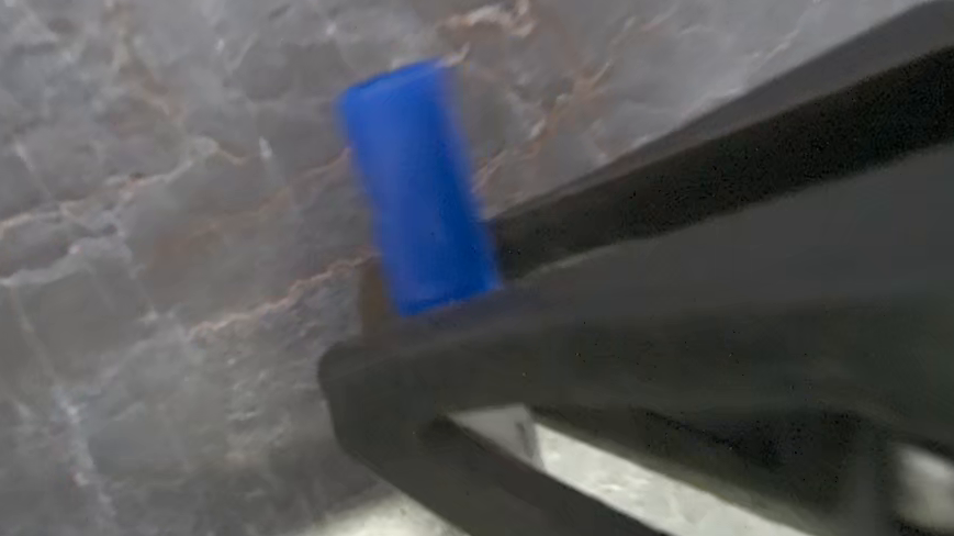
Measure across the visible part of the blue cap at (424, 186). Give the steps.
Physical size ~ 1.4 cm
Edge pixels: (368, 202), (469, 174)
Size in pixels = sqrt((469 - 368)**2 + (202 - 174)**2) = 105 px
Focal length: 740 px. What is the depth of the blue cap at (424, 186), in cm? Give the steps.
Distance from the camera = focal length * physical size / size in pixels = 740 * 1.4 / 105 = 9.9 cm
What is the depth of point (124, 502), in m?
0.106
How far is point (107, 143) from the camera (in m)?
0.099
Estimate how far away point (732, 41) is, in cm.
13.3
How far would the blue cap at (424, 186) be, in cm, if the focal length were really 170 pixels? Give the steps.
Distance from the camera = focal length * physical size / size in pixels = 170 * 1.4 / 105 = 2.3 cm
